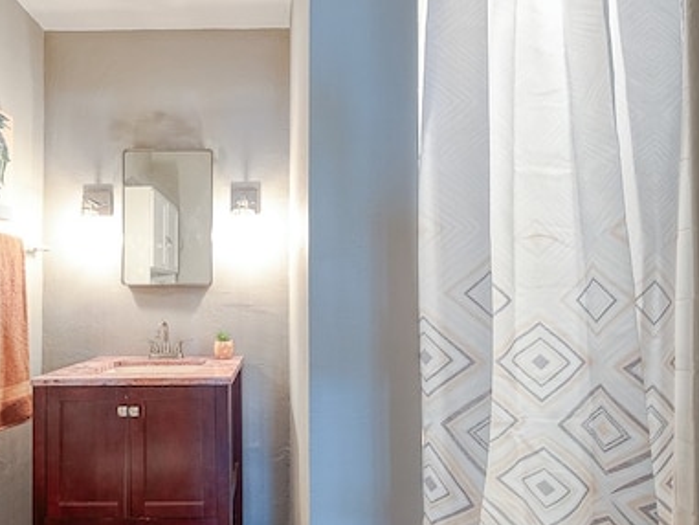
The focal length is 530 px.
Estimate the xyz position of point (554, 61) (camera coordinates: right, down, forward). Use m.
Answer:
(0.41, -0.41, 1.20)

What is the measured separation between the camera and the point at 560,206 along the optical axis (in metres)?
1.18

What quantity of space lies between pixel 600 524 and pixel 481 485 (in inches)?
10.5

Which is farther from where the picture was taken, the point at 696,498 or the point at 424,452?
the point at 424,452

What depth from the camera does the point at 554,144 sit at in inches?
46.6

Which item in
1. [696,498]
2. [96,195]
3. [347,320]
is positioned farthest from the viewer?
[96,195]

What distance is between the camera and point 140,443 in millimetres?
1699

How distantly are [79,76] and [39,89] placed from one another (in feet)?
0.65

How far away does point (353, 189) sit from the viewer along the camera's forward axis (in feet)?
3.50

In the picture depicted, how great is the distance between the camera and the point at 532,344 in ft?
3.79

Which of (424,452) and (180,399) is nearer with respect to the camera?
(424,452)

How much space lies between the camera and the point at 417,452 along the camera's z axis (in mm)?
1053

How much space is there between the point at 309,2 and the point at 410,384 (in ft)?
2.62

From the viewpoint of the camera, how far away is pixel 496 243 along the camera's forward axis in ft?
3.79

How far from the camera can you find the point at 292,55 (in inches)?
87.9

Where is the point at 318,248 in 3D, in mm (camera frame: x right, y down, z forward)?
(-67, -26, 1059)

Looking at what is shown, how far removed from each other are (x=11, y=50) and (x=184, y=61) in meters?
0.75

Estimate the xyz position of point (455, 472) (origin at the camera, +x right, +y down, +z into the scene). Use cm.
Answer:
(20, 41, 106)

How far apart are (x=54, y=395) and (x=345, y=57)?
143 centimetres

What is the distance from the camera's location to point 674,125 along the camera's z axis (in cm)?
119

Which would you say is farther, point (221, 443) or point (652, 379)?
point (221, 443)

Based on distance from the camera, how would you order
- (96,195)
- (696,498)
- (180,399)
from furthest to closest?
(96,195) > (180,399) > (696,498)

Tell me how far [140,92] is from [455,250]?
199 cm
